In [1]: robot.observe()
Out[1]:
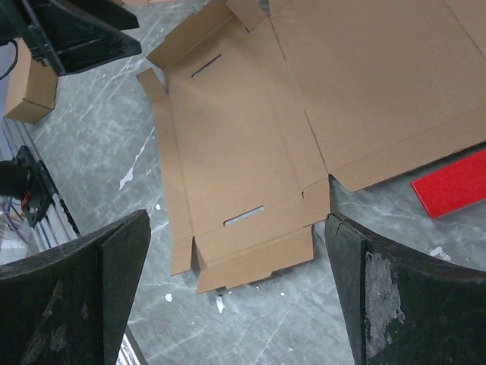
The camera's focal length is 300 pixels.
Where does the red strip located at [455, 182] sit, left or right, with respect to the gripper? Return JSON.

{"value": "right"}

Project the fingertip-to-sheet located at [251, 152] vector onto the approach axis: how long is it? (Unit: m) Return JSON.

{"value_m": 0.135}

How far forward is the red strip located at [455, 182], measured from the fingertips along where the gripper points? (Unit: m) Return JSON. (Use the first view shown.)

{"value_m": 0.041}

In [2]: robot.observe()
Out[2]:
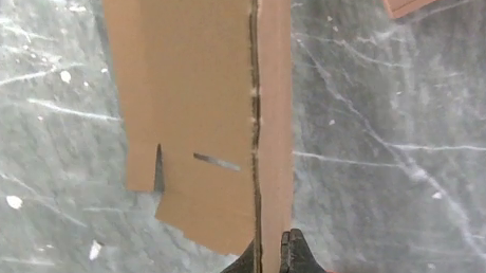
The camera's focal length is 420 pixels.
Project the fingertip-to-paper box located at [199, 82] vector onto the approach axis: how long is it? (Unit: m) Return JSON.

{"value_m": 0.153}

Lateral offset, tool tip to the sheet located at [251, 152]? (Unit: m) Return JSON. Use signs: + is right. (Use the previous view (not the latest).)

{"right_m": 0.005}

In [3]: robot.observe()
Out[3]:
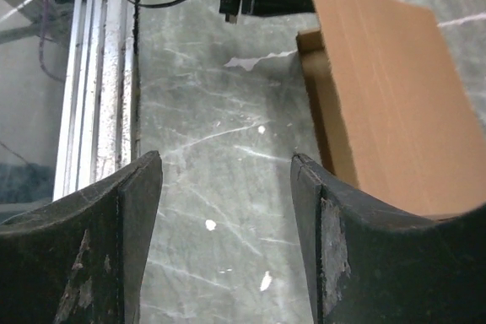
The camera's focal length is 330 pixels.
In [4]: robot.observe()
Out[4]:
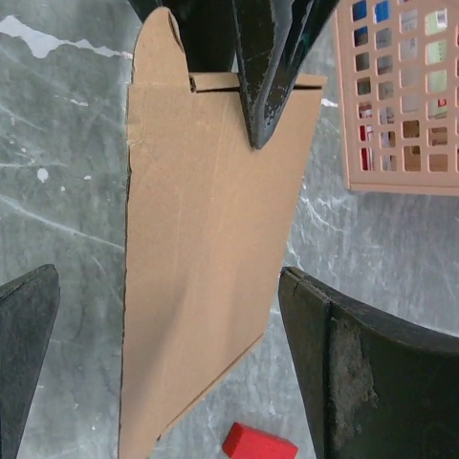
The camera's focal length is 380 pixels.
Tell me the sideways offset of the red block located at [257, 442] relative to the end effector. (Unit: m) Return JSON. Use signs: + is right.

{"right_m": 0.072}

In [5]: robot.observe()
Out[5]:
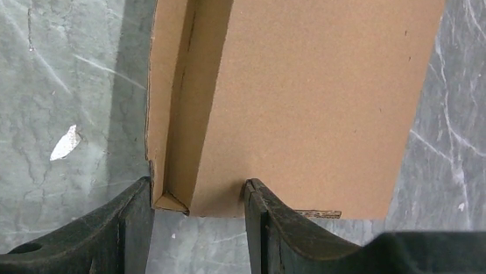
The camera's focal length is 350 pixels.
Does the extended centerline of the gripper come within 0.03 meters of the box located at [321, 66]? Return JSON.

{"value": false}

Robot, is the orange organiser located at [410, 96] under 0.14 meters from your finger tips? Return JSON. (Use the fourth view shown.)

{"value": false}

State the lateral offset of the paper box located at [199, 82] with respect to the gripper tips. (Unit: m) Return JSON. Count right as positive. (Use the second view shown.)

{"right_m": -0.065}

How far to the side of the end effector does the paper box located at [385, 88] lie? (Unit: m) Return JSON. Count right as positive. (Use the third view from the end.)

{"right_m": 0.106}

